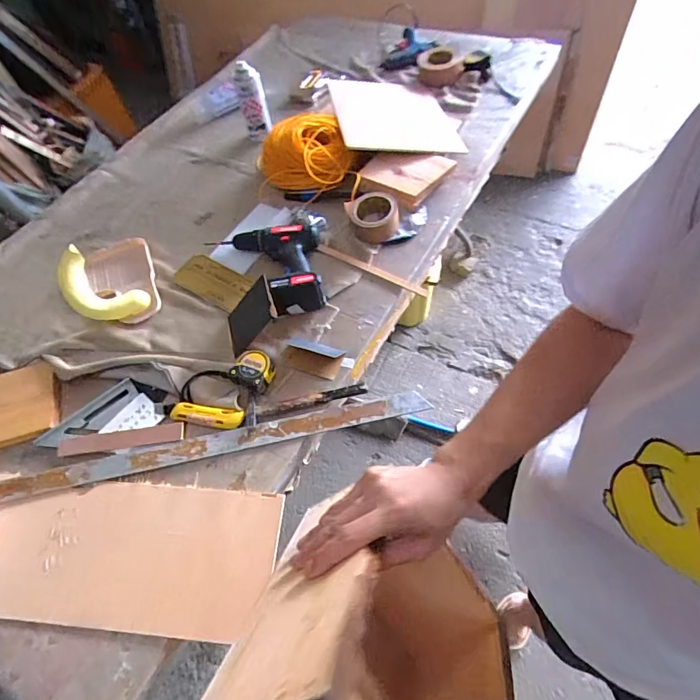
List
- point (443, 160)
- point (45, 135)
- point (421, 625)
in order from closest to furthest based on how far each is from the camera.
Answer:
1. point (421, 625)
2. point (443, 160)
3. point (45, 135)

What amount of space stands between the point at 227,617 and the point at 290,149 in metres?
0.905

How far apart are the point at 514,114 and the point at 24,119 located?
1.656 metres

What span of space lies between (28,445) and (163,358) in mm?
267

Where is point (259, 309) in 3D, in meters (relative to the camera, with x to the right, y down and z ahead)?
(-0.171, -0.078, 0.836)

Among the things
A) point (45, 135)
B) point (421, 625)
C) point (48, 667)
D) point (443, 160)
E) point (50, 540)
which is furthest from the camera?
point (45, 135)

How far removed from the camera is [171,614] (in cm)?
59.9

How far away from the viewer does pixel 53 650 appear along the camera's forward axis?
0.593 m

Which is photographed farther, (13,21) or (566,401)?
(13,21)

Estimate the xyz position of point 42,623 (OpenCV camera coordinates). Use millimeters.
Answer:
(-429, 380, 616)

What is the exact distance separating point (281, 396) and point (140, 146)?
932 mm

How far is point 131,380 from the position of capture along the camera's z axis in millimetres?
792

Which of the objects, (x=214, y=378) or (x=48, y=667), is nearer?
(x=48, y=667)

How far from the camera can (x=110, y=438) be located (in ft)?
2.437

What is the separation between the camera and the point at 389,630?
1.528ft

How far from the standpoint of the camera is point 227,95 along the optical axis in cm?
118.9

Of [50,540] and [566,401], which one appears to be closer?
[566,401]

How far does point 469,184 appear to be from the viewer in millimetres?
1009

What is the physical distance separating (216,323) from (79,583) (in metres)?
0.469

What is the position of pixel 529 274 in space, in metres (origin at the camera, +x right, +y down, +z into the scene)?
(0.730, -0.310, 1.821)

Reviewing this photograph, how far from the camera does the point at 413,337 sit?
173.0 centimetres

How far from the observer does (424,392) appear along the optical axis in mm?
1594

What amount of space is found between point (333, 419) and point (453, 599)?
0.332m
